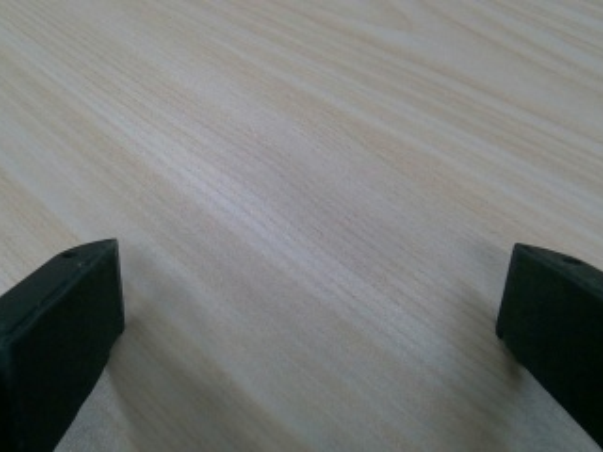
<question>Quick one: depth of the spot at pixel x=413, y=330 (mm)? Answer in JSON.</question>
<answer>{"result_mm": 101}</answer>
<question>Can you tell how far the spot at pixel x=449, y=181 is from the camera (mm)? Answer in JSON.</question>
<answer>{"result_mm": 122}</answer>
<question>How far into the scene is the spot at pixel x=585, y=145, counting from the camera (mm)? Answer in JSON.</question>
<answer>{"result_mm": 132}</answer>
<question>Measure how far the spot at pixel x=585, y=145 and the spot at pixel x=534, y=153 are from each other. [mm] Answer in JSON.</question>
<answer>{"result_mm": 17}</answer>
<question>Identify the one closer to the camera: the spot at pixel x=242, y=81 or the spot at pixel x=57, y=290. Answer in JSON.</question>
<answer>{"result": "spot at pixel x=57, y=290"}</answer>
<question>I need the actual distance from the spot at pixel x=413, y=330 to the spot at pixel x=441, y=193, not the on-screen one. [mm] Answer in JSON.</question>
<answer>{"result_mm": 41}</answer>
